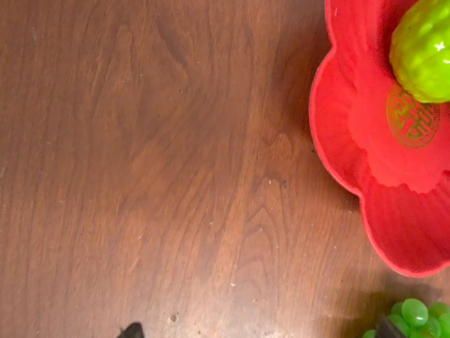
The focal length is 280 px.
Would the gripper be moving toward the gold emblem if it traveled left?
No
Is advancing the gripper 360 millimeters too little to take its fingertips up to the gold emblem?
No
